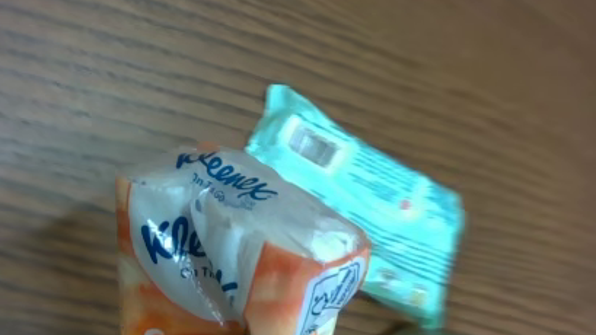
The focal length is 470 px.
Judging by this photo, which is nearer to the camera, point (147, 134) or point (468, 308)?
point (147, 134)

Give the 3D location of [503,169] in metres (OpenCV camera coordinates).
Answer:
(0.138, 0.002, 0.324)

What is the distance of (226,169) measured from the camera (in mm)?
104

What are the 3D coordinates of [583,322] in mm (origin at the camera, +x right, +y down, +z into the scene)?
(216, 118, 361)

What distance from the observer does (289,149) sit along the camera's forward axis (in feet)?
0.712

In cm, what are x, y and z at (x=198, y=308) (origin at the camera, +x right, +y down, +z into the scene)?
(-2.1, 2.9, 9.6)

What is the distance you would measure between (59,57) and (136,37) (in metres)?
0.033

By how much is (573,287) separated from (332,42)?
0.265 metres

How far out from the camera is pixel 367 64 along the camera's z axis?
0.879ft

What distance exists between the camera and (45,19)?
0.592 ft

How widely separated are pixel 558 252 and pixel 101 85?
0.330m

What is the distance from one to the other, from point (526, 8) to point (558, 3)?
0.044 m

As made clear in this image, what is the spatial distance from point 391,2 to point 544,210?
0.188 metres

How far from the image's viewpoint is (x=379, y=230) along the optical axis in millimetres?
232

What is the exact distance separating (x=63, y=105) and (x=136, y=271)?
0.351 ft

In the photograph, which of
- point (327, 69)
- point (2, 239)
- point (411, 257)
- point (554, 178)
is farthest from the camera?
point (554, 178)

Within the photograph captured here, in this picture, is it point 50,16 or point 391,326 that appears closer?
point 50,16

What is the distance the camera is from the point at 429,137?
0.289 metres

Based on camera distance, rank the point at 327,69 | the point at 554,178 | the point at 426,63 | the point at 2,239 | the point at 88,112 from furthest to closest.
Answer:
the point at 554,178 > the point at 426,63 > the point at 327,69 > the point at 88,112 > the point at 2,239

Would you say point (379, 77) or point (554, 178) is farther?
point (554, 178)

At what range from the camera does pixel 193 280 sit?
0.096 m

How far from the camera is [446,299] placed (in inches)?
11.19

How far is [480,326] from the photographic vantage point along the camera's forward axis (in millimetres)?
298
